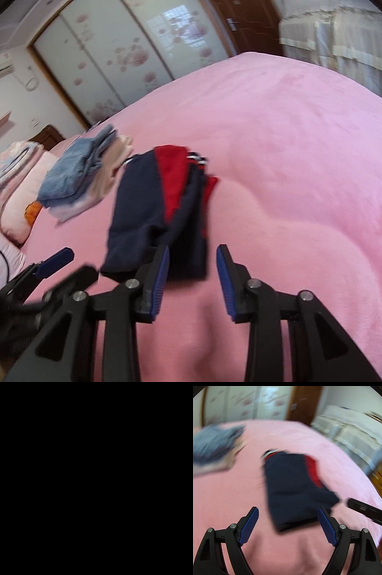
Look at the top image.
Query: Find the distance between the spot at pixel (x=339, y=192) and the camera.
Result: It's 15.9 cm away.
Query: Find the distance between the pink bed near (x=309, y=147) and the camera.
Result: It's 21.9 cm away.
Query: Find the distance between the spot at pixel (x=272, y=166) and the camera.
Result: It's 23.6 cm away.
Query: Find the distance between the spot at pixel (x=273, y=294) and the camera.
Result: It's 6.3 cm away.
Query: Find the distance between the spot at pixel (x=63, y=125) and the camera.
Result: It's 173.9 cm away.
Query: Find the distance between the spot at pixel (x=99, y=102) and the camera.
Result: It's 194.4 cm away.
